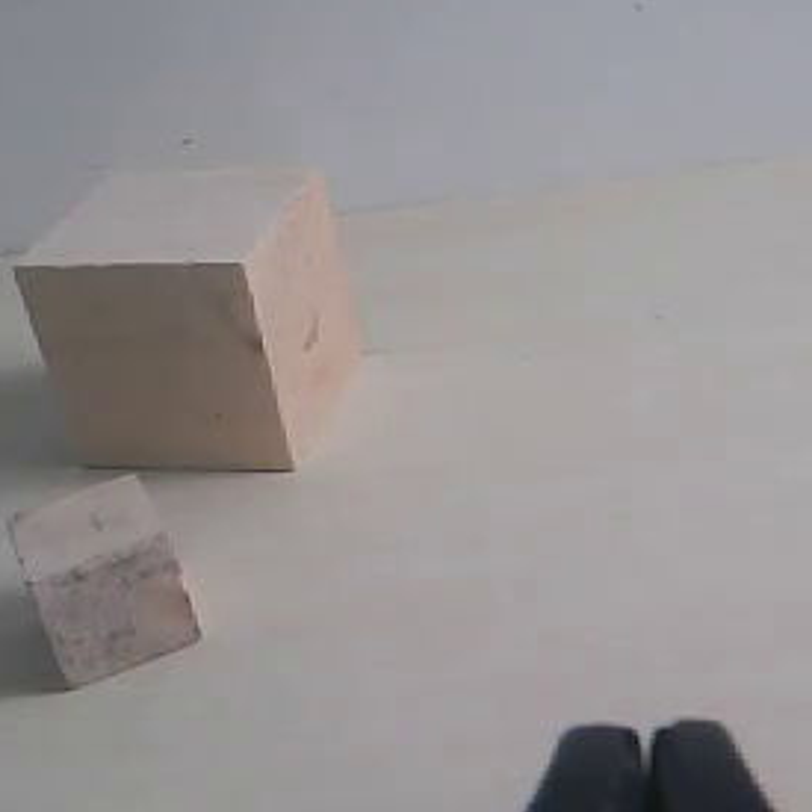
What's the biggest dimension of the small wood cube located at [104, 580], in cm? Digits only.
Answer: 5.2
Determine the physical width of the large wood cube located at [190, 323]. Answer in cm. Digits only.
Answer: 11.0
